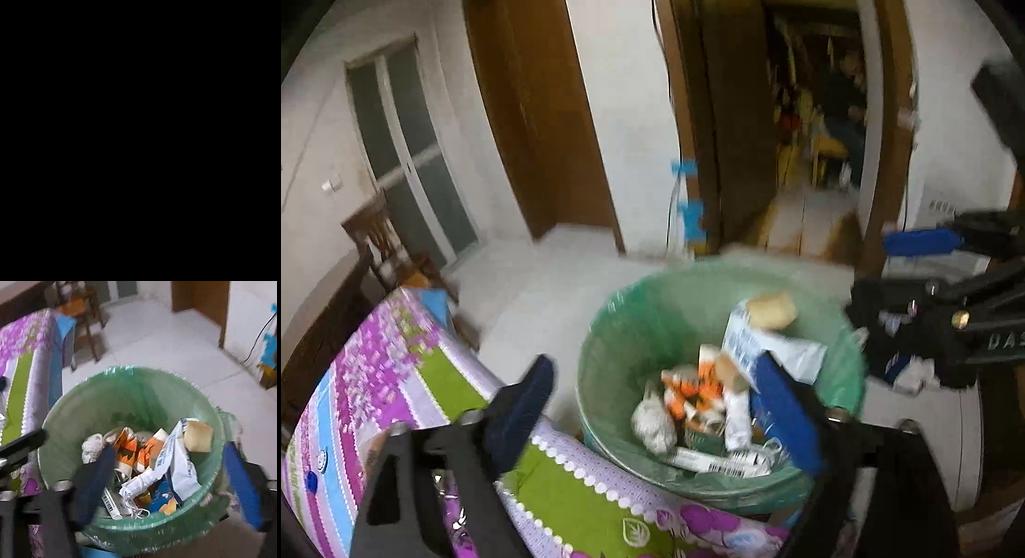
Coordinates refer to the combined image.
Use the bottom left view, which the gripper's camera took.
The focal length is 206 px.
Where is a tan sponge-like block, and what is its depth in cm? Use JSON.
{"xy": [198, 436], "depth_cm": 24.7}
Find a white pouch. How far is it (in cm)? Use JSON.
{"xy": [177, 465], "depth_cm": 24.6}
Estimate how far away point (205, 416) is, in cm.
26.5
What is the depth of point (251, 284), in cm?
102.1
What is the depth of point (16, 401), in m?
0.253
